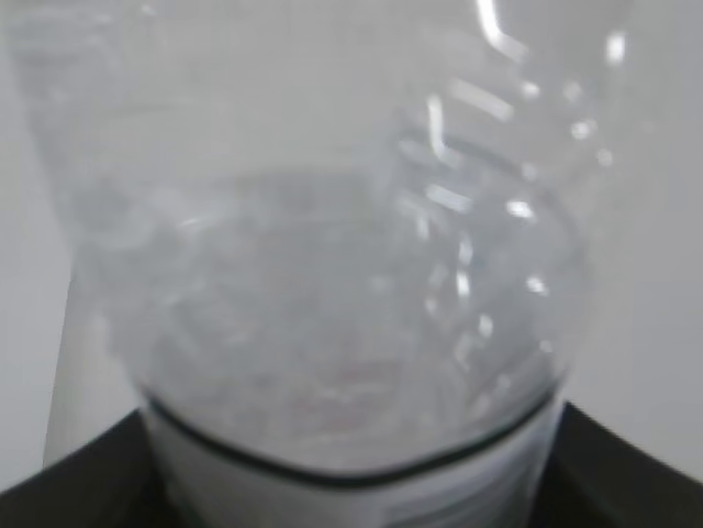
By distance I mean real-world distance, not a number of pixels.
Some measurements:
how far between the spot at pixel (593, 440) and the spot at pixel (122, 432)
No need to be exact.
Approximately 7 cm.
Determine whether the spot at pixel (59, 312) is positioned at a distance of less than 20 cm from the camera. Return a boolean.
false
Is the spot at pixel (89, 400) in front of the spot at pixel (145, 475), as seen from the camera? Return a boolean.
false
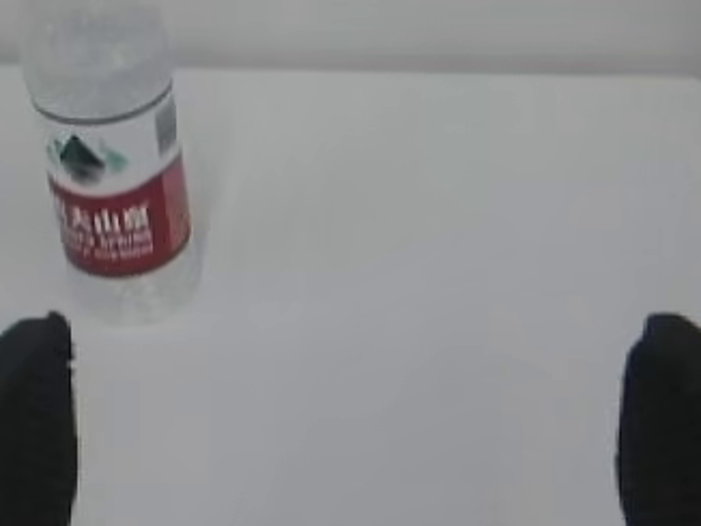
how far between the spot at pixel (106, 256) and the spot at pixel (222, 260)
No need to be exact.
Approximately 8 cm.
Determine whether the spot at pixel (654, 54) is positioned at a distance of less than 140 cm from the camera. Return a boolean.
true
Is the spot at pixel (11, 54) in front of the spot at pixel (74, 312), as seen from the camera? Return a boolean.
false
